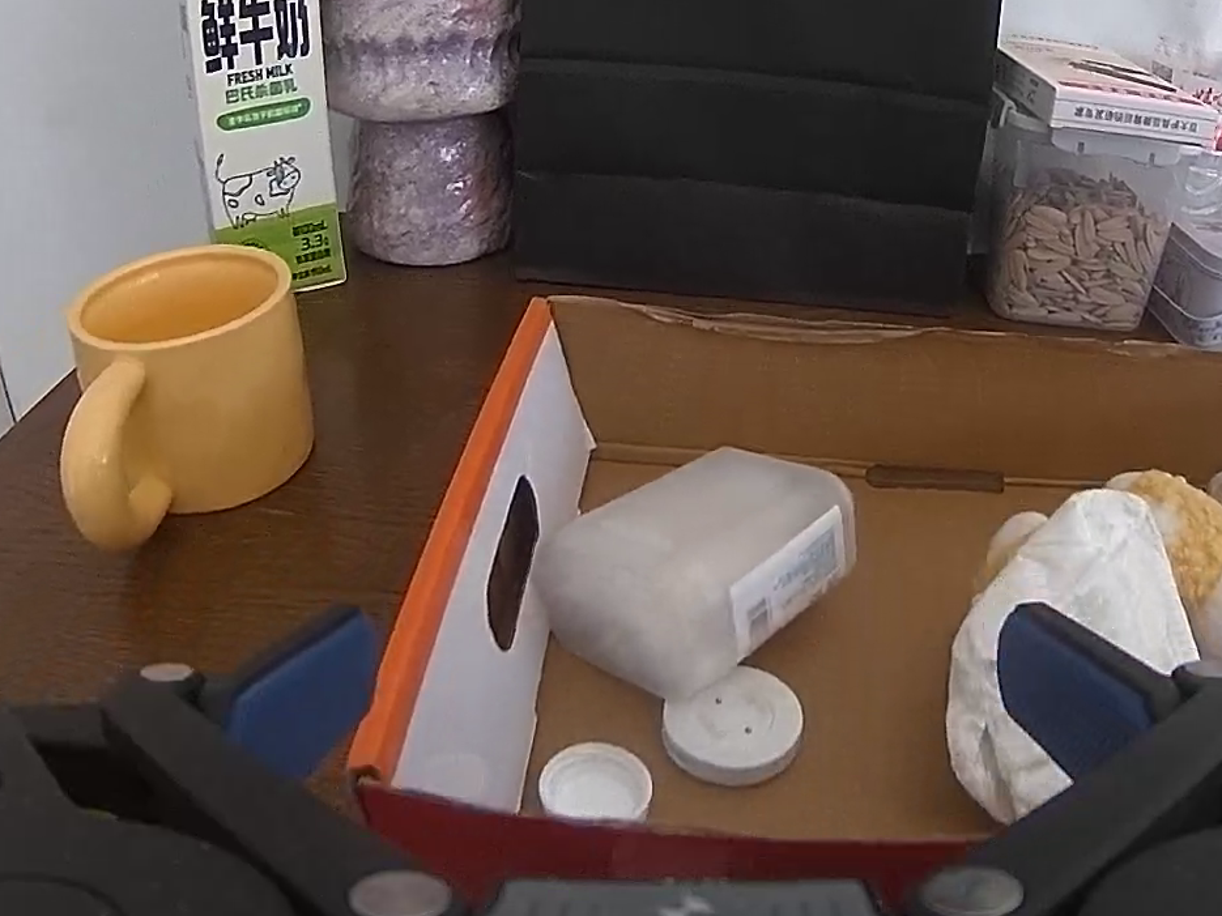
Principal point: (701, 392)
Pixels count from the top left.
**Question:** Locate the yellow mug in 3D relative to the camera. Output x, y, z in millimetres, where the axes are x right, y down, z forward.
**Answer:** [-184, 16, 326]

